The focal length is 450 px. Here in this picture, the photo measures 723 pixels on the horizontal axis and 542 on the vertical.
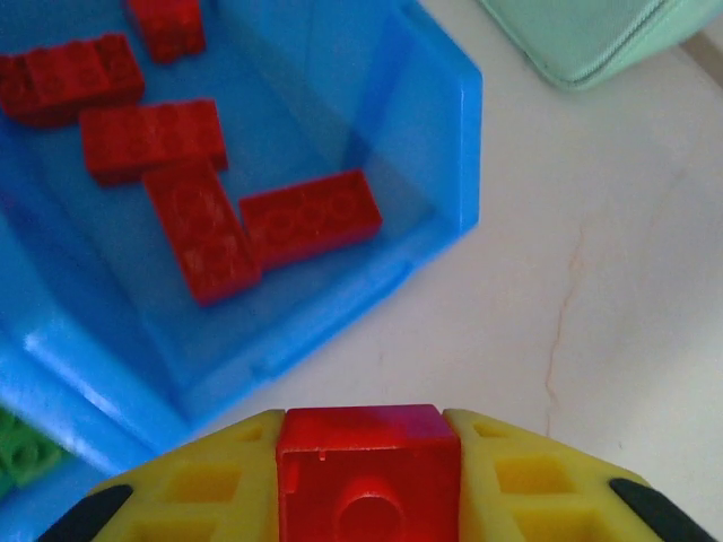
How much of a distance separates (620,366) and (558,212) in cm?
9.6

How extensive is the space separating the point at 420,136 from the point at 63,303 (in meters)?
0.13

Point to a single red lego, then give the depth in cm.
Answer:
(365, 463), 7.0 cm

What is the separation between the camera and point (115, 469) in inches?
5.15

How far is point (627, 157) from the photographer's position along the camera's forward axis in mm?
299

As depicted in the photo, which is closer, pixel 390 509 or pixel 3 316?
pixel 390 509

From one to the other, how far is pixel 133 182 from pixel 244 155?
0.06 meters

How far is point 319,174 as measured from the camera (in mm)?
247

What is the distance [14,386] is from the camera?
0.10 m

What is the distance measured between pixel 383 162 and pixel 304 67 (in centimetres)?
6.6

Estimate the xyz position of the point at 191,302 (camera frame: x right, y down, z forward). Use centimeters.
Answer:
(-8.2, 1.5, 21.2)

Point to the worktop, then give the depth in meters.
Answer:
[588, 316], 0.255 meters

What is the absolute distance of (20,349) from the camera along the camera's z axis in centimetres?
9.8

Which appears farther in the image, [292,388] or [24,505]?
[292,388]

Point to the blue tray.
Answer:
(458,136)

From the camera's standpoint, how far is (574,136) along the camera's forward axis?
295mm

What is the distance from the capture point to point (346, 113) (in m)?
0.21

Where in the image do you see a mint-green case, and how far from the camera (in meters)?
(588, 40), 0.263 meters

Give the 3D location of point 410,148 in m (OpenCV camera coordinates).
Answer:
(0.020, -0.051, 0.185)

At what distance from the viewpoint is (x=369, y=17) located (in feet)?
0.54

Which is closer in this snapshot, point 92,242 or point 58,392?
point 58,392
